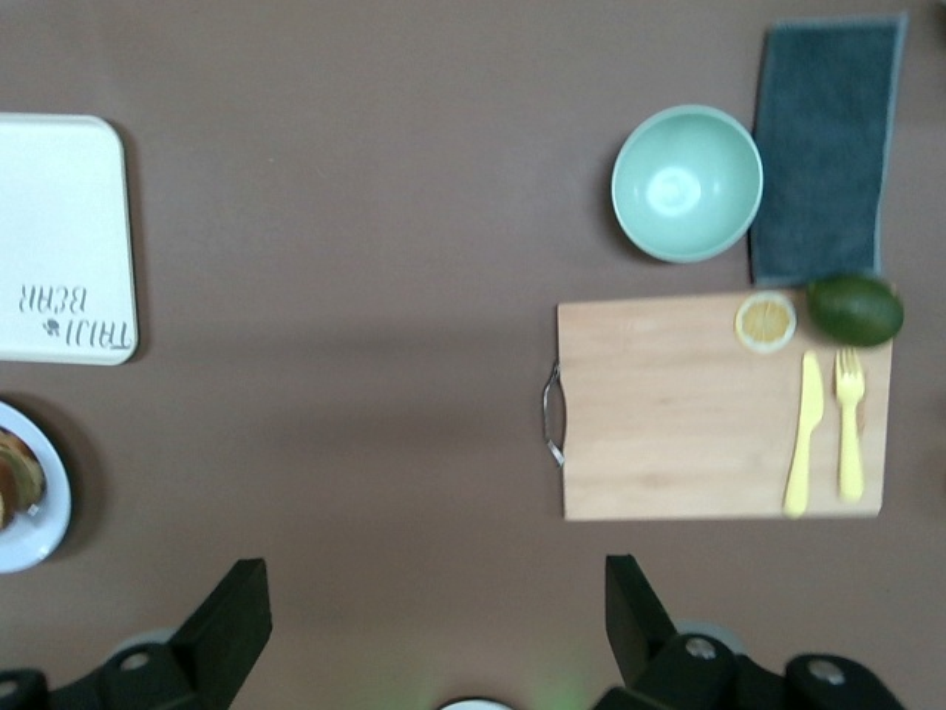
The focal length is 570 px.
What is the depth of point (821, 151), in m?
0.543
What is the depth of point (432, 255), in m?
0.597
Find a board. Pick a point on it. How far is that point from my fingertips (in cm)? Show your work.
Where the fingertips would meet: at (438, 565), depth ≈ 16.4 cm
Board: at (693, 429), depth ≈ 59.8 cm
Forward = object depth - fingertip depth = 59.8 - 16.4 = 43.4 cm
Right of the fingertips ≈ 23.9 cm
Down from the fingertips ≈ 1.6 cm
Straight-line distance = √(forward² + right² + down²) = √(43.4² + 23.9² + 1.6²) = 49.6 cm
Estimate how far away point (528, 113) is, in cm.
56.4
